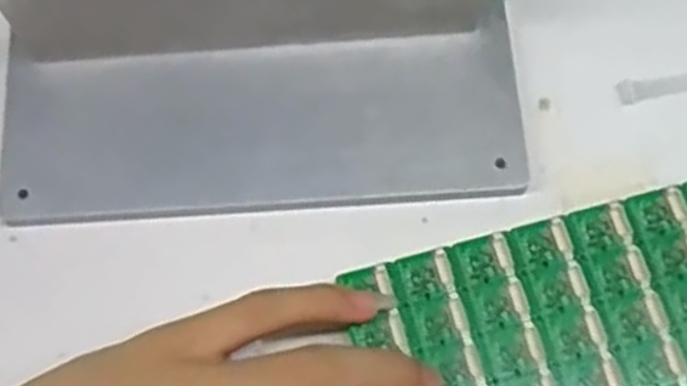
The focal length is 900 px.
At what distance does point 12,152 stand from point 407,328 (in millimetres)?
163

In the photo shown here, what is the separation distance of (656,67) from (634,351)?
0.117 metres

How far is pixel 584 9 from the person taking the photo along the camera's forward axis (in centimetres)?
37.1

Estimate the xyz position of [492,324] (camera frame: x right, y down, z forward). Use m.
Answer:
(0.051, 0.045, 0.314)

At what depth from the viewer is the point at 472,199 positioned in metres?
0.341

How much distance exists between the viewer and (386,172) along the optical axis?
33.9 cm

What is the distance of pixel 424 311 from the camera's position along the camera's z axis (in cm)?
31.5

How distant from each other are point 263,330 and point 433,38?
5.33 inches

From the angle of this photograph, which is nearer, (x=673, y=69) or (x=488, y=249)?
(x=488, y=249)

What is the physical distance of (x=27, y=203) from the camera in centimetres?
33.4

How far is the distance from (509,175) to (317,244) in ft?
0.249

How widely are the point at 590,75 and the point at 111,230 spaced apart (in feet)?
0.645

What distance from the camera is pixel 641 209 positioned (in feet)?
1.068

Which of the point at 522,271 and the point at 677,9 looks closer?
the point at 522,271

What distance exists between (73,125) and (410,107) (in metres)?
0.130

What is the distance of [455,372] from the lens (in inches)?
12.18

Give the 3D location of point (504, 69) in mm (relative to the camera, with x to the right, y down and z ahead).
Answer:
(62, -48, 350)

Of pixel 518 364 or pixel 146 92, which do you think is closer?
pixel 518 364

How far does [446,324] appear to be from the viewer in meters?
0.314

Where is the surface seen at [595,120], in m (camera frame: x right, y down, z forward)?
(0.098, -0.028, 0.356)

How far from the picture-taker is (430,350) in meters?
0.311
